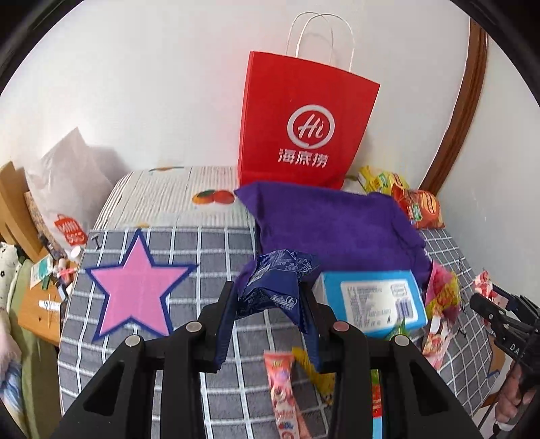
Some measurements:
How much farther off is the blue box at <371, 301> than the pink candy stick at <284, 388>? About 4.5 cm.
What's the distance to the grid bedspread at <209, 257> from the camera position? Around 29.2 cm.
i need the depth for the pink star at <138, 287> Somewhere near 23.9 cm.
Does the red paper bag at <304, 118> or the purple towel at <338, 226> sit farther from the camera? The purple towel is farther.
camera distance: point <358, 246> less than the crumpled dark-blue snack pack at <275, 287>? no
